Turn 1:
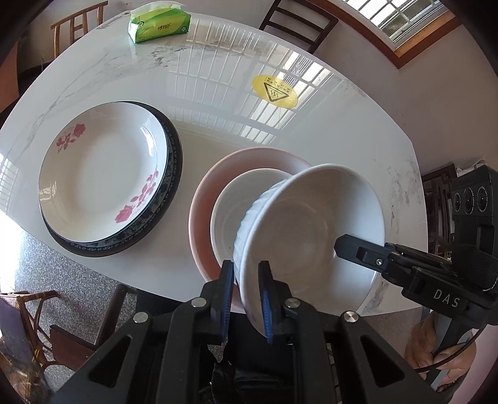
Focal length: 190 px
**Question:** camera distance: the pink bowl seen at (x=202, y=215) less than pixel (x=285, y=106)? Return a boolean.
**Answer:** true

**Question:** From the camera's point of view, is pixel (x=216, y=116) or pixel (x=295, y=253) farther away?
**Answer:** pixel (x=216, y=116)

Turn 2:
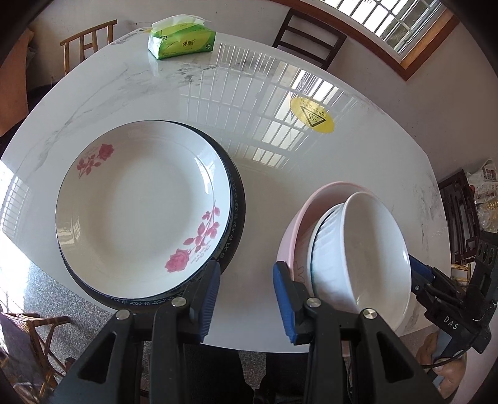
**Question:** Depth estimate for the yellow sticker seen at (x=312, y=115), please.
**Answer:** roughly 30.7 centimetres

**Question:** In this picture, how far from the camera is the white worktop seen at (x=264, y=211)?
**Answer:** roughly 21.1 centimetres

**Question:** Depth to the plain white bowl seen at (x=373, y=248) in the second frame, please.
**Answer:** roughly 15.7 centimetres

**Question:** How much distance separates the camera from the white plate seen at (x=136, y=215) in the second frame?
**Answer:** roughly 15.8 centimetres

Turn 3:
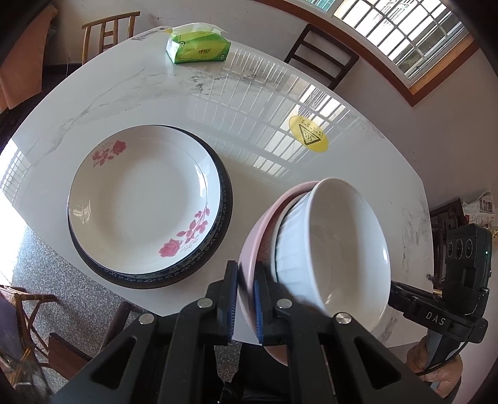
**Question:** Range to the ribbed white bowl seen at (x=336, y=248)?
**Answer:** roughly 16.1 centimetres

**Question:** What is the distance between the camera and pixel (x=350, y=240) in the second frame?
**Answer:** roughly 16.1 centimetres

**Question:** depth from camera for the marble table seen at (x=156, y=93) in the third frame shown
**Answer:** roughly 26.0 centimetres

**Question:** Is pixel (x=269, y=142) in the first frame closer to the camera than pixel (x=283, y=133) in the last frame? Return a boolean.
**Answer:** true

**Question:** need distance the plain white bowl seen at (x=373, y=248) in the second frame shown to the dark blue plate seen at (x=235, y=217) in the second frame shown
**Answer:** roughly 13.8 centimetres

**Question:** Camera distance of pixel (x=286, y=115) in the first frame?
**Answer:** roughly 30.0 centimetres

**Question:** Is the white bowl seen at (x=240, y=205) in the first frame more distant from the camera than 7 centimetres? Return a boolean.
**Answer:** true

